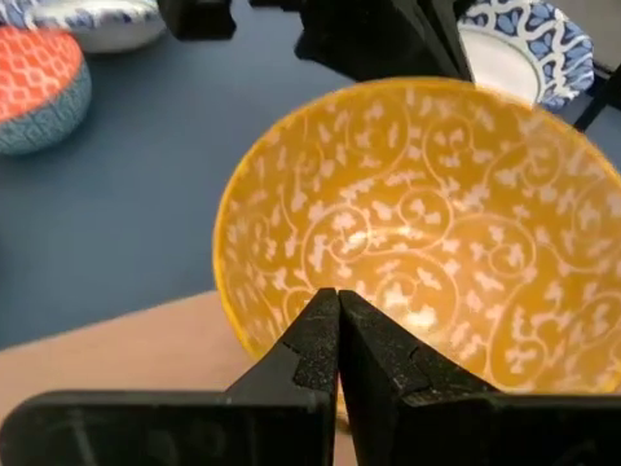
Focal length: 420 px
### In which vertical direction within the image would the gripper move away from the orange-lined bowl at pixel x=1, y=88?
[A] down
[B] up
[A] down

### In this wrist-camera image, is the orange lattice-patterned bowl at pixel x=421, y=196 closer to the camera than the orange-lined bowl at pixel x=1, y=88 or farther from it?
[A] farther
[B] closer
[B] closer

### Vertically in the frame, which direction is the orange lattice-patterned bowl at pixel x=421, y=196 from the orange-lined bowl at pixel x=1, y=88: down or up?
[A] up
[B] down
[B] down

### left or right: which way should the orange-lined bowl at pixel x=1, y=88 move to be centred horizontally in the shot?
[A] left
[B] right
[B] right

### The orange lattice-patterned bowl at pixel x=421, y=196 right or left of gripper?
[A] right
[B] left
[A] right

